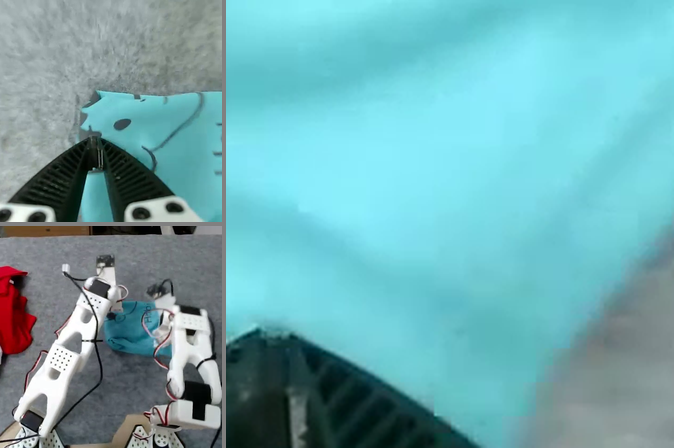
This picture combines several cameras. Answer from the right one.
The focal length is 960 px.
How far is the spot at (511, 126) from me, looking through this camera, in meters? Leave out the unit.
0.146
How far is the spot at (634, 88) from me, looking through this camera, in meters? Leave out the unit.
0.148
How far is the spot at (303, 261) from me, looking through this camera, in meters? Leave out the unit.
0.147
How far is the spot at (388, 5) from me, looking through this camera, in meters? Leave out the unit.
0.138
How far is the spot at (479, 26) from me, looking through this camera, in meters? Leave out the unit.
0.141
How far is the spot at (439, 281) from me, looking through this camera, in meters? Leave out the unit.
0.152
